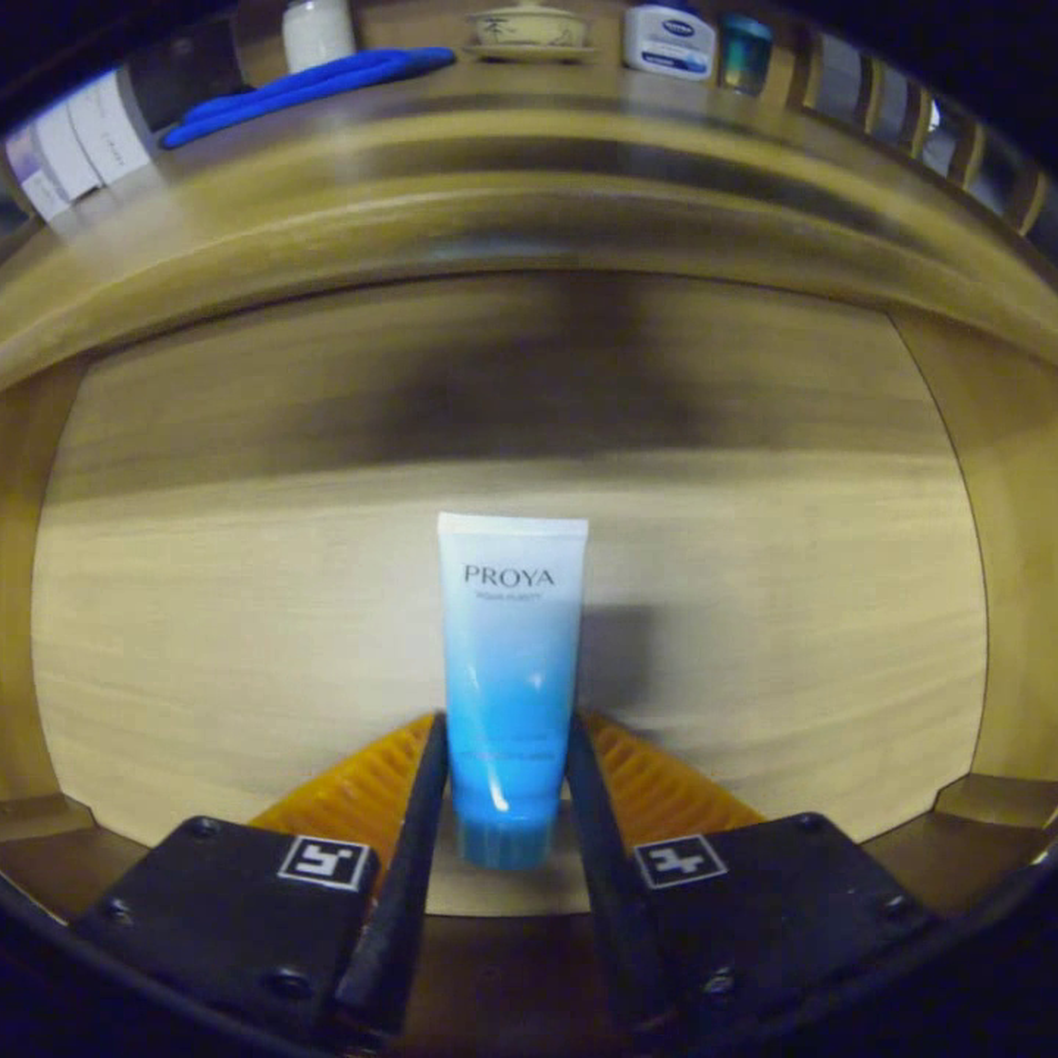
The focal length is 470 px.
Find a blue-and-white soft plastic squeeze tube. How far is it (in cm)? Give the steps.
Location: (510, 661)
Endpoints: (446, 690), (573, 696)
Size in the image = √((573 - 446)² + (696 - 690)²) = 127 px
Physical size ≈ 3.1 cm
Distance = focal length × physical size / size in the image = 470 × 3.1 / 127 = 11.5 cm
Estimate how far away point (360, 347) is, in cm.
15.5
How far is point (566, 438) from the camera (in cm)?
14.8
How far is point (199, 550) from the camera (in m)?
0.144
